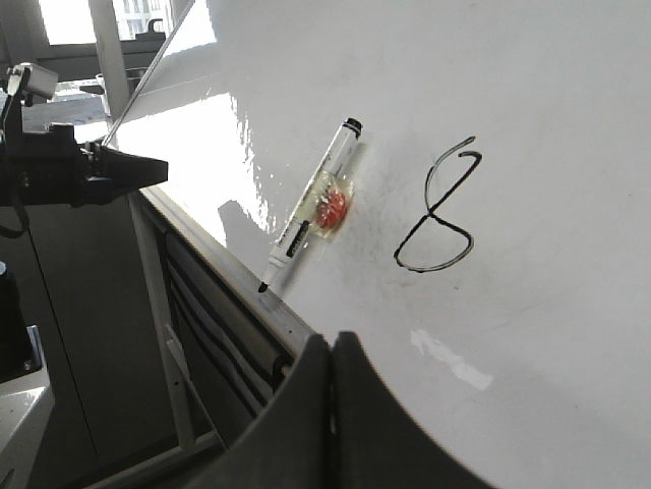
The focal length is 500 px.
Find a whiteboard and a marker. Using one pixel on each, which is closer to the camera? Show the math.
Whiteboard: pixel (512, 350), depth ≈ 23.2 cm
Marker: pixel (319, 208), depth ≈ 35.3 cm
Depths: 23.2 < 35.3
Closer: whiteboard
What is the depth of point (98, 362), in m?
1.05
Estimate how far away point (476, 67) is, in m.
0.32
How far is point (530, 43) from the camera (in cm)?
30.1
